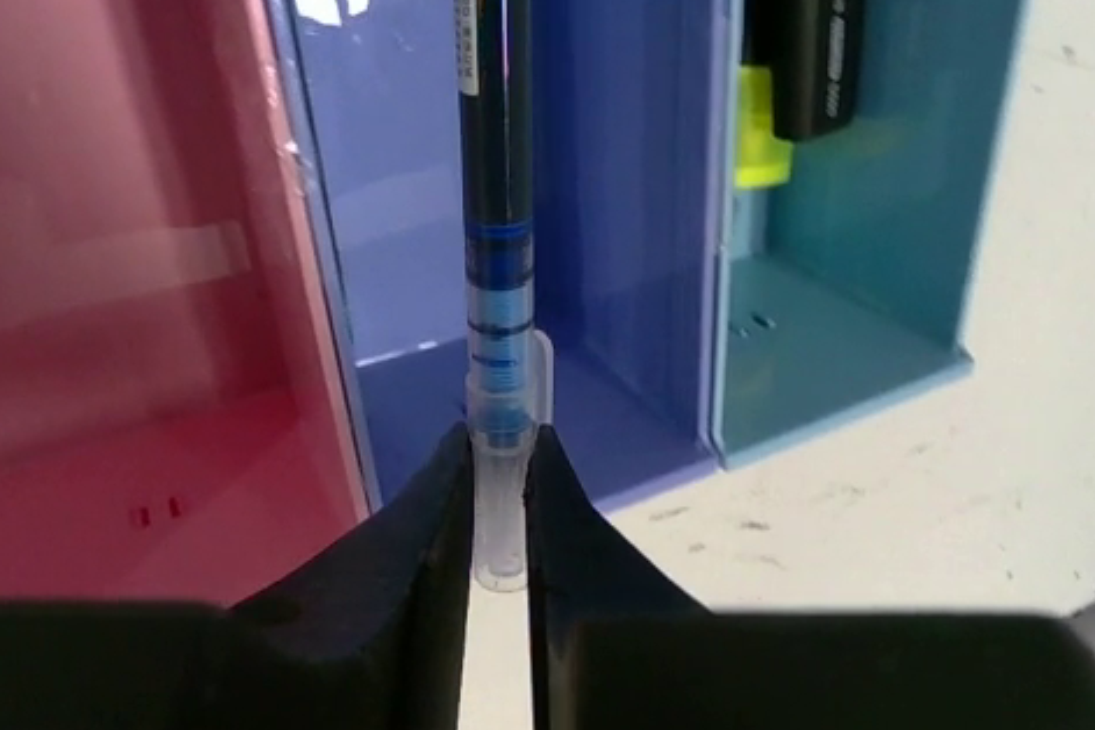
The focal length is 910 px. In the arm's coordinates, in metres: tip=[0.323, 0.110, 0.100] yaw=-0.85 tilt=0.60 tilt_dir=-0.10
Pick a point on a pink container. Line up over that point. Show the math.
Pink container: at (68, 384)
Where the gripper would land: (350, 251)
Error right in the image ≈ -0.066 m
Error up in the image ≈ -0.021 m
Image right, in the arm's axes = (cos(yaw), sin(yaw)) = (cos(-0.85), sin(-0.85)) = (0.660, -0.751)
Image up, in the arm's axes = (-sin(yaw), cos(yaw)) = (0.751, 0.660)
Move = error right · image right + error up · image up = -0.066 · (0.660, -0.751) + (-0.021) · (0.751, 0.660) = (-0.059, 0.036) m
Goal = tip + move = (0.323, 0.110) + (-0.059, 0.036) = (0.264, 0.146) m
Distance to move = √((-0.059)² + 0.036²) = 0.069 m
Already lined up (within 0.02 m)? 0.069 ≥ 0.02, so no
